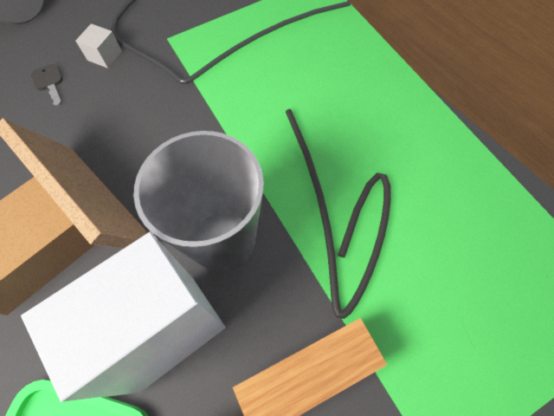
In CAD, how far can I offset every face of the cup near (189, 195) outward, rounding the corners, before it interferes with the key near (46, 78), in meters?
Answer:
approximately 0.20 m
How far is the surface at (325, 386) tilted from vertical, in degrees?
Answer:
approximately 90°
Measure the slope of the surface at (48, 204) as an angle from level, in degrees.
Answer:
approximately 0°
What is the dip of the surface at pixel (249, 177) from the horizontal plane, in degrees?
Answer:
approximately 83°
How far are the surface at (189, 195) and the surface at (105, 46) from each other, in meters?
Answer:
approximately 0.22 m
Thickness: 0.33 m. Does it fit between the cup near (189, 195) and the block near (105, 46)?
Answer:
no
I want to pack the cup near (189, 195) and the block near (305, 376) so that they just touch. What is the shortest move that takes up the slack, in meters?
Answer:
approximately 0.08 m
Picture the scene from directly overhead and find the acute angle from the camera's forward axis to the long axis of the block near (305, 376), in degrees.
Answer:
approximately 65°
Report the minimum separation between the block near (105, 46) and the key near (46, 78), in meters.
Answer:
approximately 0.03 m
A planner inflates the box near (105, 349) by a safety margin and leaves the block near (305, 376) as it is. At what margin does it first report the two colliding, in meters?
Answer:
approximately 0.04 m
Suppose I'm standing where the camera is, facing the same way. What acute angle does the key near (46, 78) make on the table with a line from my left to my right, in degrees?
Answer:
approximately 61°
